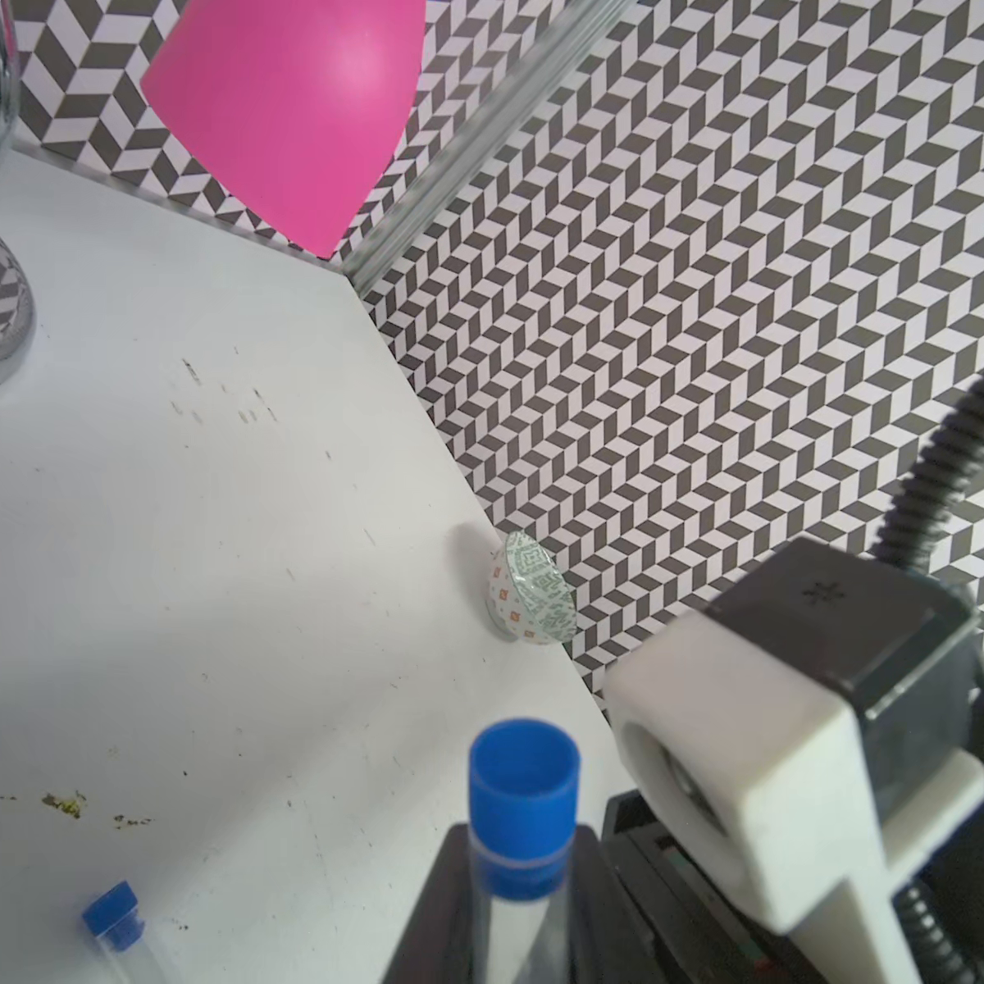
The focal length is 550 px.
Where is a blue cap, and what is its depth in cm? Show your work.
Location: (526, 872)
Endpoints: (469, 806), (575, 811)
Apparent size = sqrt((575 - 469)**2 + (811 - 806)**2) = 106 px
True size ~ 1.3 cm
Distance = focal length * true size / apparent size = 550 * 1.3 / 106 = 6.7 cm
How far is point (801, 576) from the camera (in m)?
0.092
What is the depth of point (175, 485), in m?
0.338
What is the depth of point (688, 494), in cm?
63.8
